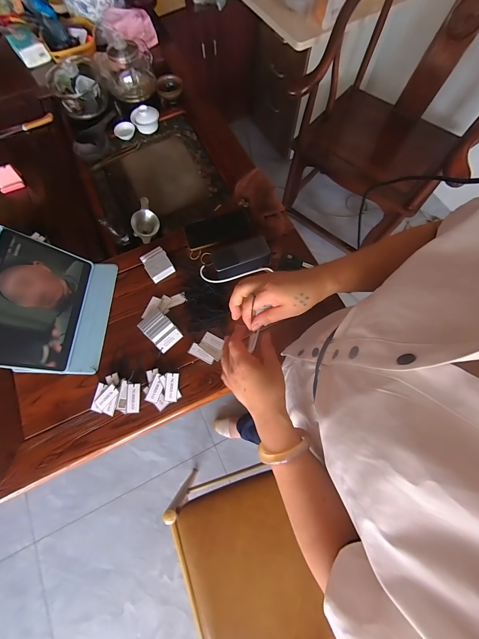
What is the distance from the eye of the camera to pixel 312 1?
0.986 m

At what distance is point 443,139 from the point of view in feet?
3.665

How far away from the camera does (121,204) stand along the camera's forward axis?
757 mm

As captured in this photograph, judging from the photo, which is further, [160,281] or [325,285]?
[160,281]

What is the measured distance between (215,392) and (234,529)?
0.440 meters

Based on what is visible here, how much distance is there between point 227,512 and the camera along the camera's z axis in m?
0.731

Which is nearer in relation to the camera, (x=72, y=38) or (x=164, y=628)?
(x=72, y=38)

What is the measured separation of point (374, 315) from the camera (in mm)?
252

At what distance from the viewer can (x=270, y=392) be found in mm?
336

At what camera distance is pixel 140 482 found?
3.981 ft

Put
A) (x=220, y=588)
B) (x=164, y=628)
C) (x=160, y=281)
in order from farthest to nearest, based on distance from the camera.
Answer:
1. (x=164, y=628)
2. (x=220, y=588)
3. (x=160, y=281)

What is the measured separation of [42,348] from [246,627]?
2.714ft

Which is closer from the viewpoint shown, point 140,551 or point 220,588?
point 220,588

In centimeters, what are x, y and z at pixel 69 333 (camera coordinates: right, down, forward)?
(-38.8, 3.0, 58.2)

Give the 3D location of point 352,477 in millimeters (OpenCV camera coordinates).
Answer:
(87, 121, 212)

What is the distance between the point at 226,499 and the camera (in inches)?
29.51

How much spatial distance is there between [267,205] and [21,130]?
0.834m

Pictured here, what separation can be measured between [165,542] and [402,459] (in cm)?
137.0

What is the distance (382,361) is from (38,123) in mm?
1159

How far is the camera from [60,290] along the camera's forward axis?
1.853ft

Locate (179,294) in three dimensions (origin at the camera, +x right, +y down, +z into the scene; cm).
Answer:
(-14.3, -6.1, 61.6)

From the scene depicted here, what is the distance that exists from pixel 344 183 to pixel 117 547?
6.193 feet

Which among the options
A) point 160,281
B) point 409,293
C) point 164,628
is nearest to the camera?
point 409,293
